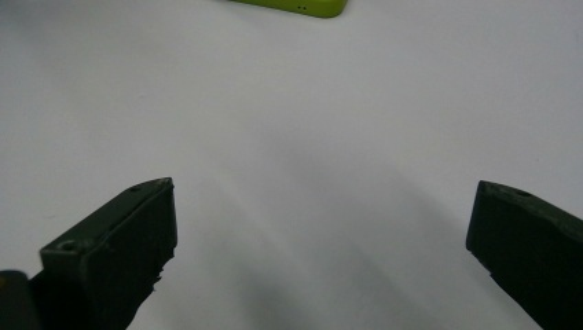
distance from camera to the spot at pixel x=282, y=162 - 157 millimetres.
estimated depth of the spot at pixel x=461, y=286 - 121 millimetres.
sensor-to-spot at pixel x=32, y=178 distance - 155 millimetres.
deeper object, the spot at pixel x=510, y=266 vs the spot at pixel x=509, y=81 - The spot at pixel x=509, y=81.
